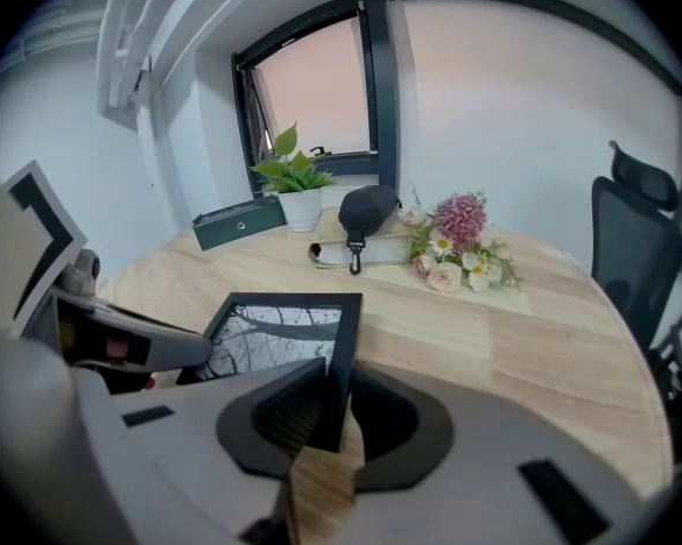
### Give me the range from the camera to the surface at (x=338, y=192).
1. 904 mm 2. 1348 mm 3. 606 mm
1

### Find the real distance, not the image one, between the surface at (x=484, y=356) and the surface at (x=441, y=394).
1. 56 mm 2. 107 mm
2

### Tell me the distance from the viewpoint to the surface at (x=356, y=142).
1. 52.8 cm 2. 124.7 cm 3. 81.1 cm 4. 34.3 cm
3

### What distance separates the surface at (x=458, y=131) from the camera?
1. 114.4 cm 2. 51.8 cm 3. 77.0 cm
2

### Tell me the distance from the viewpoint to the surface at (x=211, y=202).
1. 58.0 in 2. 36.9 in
2

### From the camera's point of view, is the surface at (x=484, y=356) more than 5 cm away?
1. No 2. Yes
2

